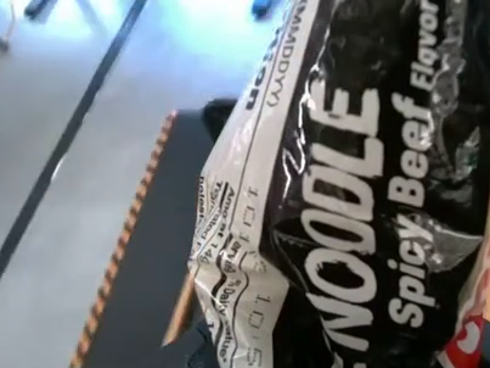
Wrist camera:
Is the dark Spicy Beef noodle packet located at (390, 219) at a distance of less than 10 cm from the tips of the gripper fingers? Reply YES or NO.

YES.

